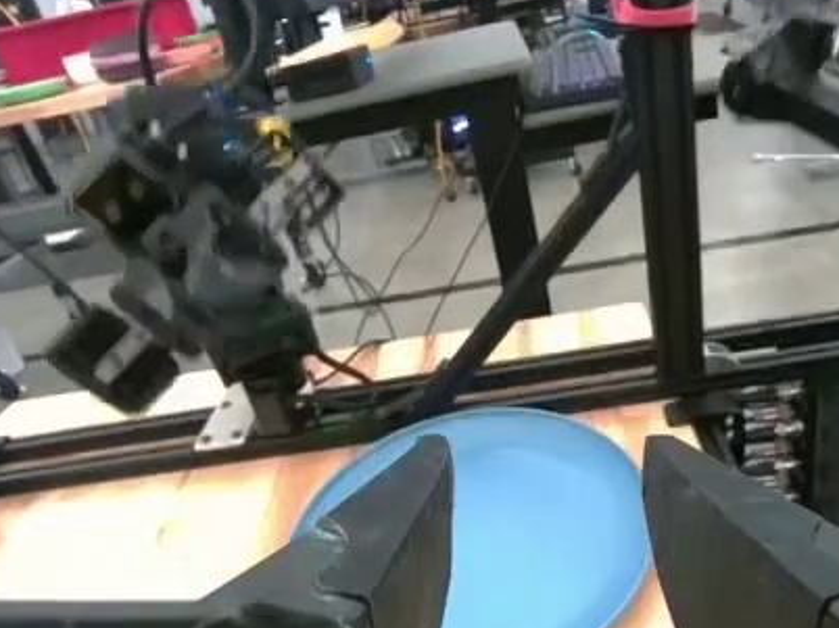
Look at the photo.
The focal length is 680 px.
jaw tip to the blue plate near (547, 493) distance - 425 millimeters
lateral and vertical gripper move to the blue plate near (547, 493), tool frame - right: 29 millimeters and down: 226 millimeters
